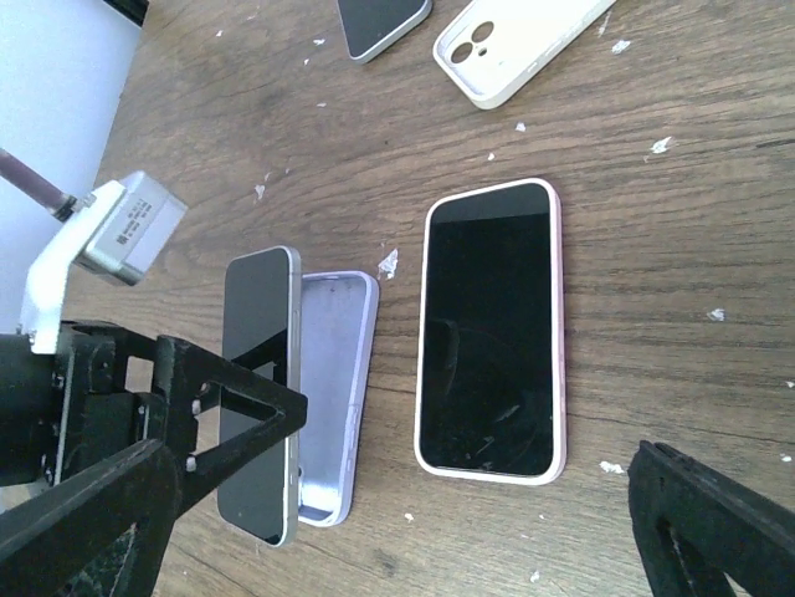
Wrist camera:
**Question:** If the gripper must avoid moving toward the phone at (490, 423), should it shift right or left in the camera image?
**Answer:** left

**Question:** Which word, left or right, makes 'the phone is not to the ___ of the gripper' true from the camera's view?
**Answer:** left

